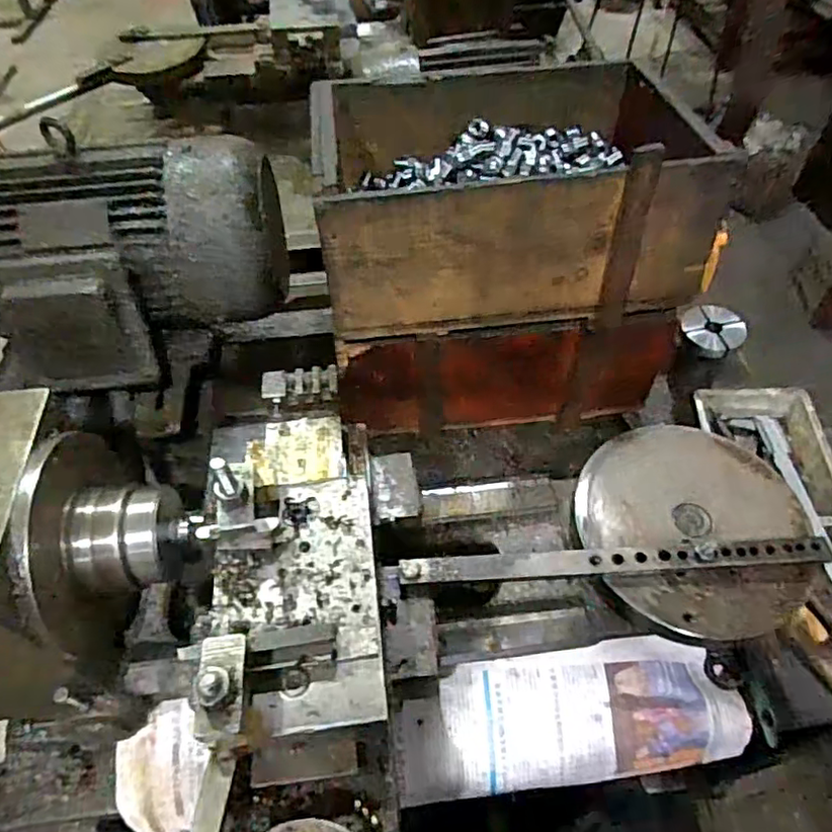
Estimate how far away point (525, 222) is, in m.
0.55
